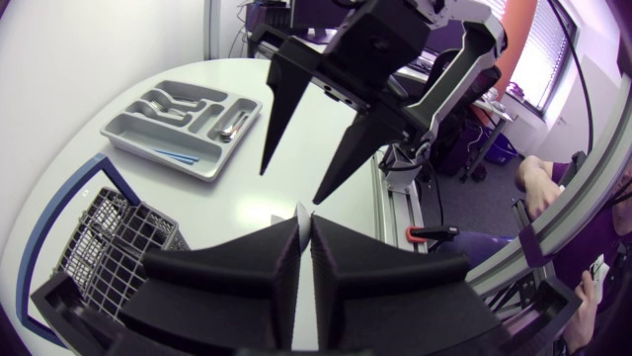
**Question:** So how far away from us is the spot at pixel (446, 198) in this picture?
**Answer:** Roughly 1.466m

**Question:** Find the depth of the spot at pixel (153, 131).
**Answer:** Roughly 0.441m

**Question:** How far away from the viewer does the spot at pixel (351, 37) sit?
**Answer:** Roughly 0.130m

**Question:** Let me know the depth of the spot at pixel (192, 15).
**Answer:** Roughly 0.876m

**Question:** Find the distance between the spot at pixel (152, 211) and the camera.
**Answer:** Roughly 0.212m

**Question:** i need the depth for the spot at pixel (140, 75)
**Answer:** Roughly 0.695m

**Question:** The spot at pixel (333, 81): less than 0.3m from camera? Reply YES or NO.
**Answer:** YES

